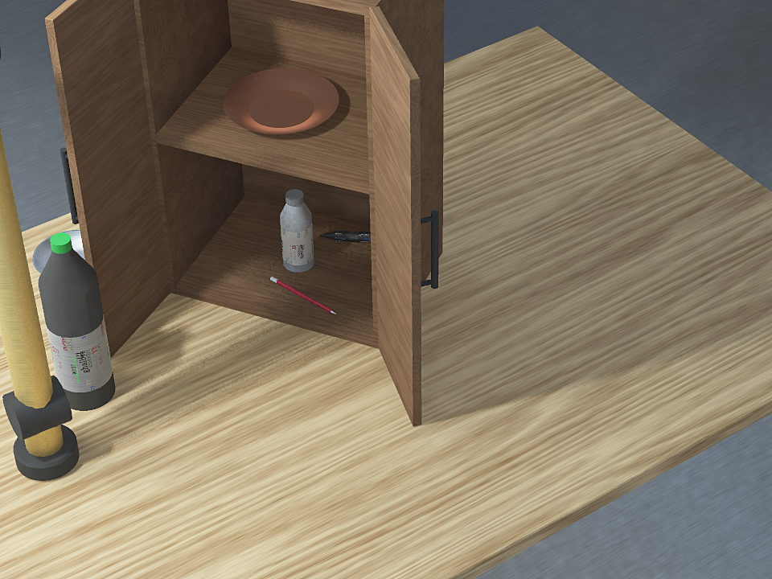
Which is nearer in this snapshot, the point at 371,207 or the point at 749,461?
the point at 371,207

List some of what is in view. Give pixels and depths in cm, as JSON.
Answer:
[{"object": "bottle", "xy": [75, 326], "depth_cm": 263.3}, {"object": "plate", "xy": [281, 100], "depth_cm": 279.7}]

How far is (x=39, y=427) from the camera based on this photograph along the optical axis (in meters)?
2.572

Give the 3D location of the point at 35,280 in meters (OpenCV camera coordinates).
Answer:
(-0.596, -0.016, 2.989)

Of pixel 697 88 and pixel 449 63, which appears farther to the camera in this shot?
pixel 697 88

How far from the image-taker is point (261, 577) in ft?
8.158

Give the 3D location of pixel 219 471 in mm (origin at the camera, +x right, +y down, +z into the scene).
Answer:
(-250, 274, 2644)

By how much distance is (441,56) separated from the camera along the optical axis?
2757mm

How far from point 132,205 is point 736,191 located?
109.6 centimetres

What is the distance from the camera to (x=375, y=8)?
2420 millimetres

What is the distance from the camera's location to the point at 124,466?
2655 mm

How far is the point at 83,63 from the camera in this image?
2.510 meters

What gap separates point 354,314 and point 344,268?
0.117m

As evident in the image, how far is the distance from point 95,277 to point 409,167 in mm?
545

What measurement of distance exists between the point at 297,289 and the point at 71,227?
452 mm

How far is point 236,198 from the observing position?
3.096 m

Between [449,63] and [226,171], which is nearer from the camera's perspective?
[226,171]

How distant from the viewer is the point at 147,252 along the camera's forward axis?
9.322 feet
